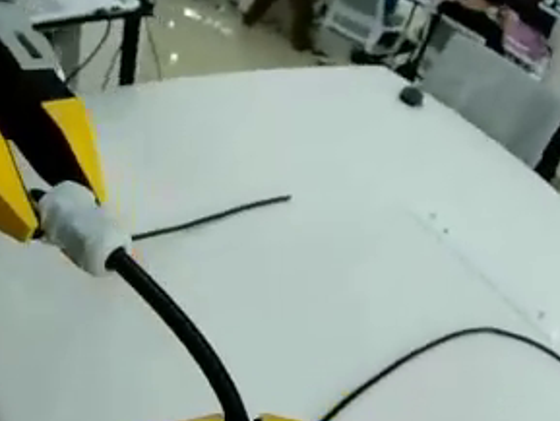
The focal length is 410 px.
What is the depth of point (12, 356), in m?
0.29
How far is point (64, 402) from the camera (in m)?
0.27
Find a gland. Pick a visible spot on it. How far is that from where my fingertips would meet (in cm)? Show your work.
Where the fingertips would meet: at (239, 405), depth: about 12.5 cm
Gland: at (80, 227), depth: about 10.9 cm
Forward = object depth - fingertip depth = 10.9 - 12.5 = -1.6 cm
Right of the fingertips: about -4.5 cm
Down from the fingertips: about -5.9 cm
Total distance = sqrt(forward^2 + right^2 + down^2) = sqrt((-1.6)^2 + (-4.5)^2 + (-5.9)^2) = 7.6 cm
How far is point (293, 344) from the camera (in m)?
0.36
